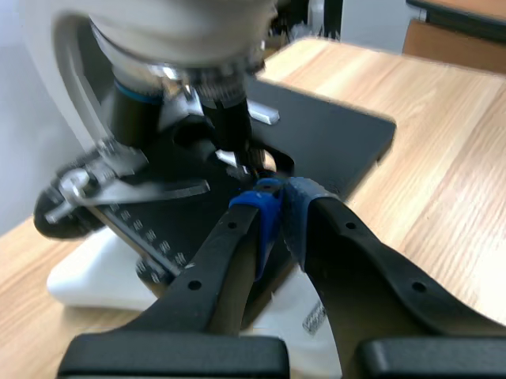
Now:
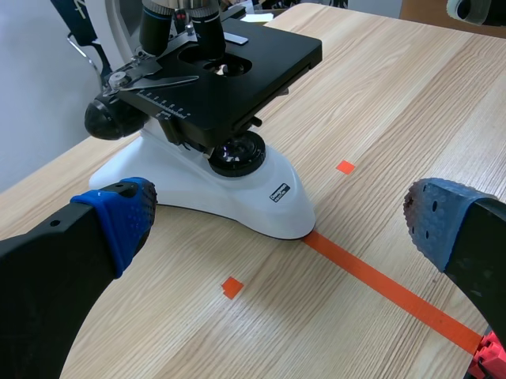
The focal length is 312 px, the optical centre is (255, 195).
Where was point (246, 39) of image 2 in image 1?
[276, 116]
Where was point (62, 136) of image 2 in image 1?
[37, 173]
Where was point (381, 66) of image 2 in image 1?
[408, 115]
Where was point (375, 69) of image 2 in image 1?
[402, 118]
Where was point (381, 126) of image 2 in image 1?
[423, 195]
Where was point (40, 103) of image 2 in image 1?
[13, 139]
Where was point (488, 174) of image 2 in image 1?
out of view
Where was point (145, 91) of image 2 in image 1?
[119, 210]
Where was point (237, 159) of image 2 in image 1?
hidden
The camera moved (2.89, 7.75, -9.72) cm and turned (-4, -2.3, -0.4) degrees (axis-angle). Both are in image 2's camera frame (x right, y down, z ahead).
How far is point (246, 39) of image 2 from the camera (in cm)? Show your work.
In image 1: (276, 116)
Lens distortion: small
Corrected for the turn = (276, 116) rotated by (4, 2.3, 0.4) degrees = (290, 92)
Shift in y = 92 − 39 = 53 px
Pixels from centre = 92 − 195 = -103 px
Depth = (focal length × move down − pixels from centre × move ahead) / shift = (312 × 7.75 − (-103) × (-9.72)) / 53 = (2418 − 1001.16) / 53 = 1416.84 / 53 = 26.7 cm
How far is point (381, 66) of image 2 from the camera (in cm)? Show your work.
In image 1: (408, 115)
Lens distortion: small
Corrected for the turn = (408, 115) rotated by (4, 2.3, 0.4) degrees = (428, 91)
Shift in x = 428 − 381 = 47 px
Pixels from centre = 428 − 255 = 173 px
Depth = (focal length × move right − pixels from centre × move ahead) / shift = (312 × 2.89 − 173 × (-9.72)) / 47 = (901.68 − (-1681.56)) / 47 = 2583.24 / 47 = 55.0 cm
